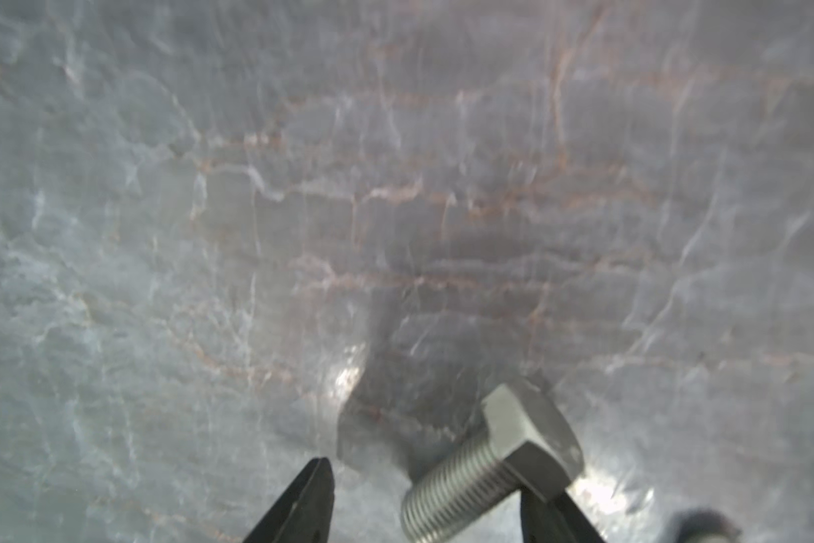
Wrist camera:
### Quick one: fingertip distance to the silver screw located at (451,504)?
Approx. 0.012 m.

